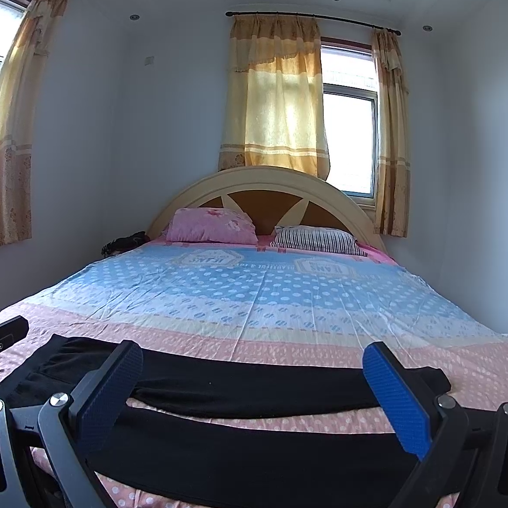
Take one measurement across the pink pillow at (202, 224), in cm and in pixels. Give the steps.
Physical span ≈ 55.1 cm
Edges: (170, 223), (254, 227)
Span in the image = √((254 - 170)² + (227 - 223)²) = 84 px
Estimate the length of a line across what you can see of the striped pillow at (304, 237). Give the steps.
Physical span ≈ 54.0 cm
Edges: (276, 234), (356, 243)
Span in the image = √((356 - 276)² + (243 - 234)²) = 81 px
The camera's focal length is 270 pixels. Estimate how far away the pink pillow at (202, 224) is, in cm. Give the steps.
Distance from the camera = focal length × physical span / span in the image = 270 × 55.1 / 84 = 177.1 cm
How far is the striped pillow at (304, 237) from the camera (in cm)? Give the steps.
Distance from the camera = focal length × physical span / span in the image = 270 × 54.0 / 81 = 180.0 cm
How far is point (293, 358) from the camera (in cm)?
53.5
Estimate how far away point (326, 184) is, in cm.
188.0
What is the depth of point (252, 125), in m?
1.855
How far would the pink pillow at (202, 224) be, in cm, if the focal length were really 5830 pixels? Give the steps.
Distance from the camera = focal length × physical span / span in the image = 5830 × 55.1 / 84 = 3824.2 cm
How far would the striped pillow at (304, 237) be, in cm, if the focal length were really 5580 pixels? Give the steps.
Distance from the camera = focal length × physical span / span in the image = 5580 × 54.0 / 81 = 3720.0 cm
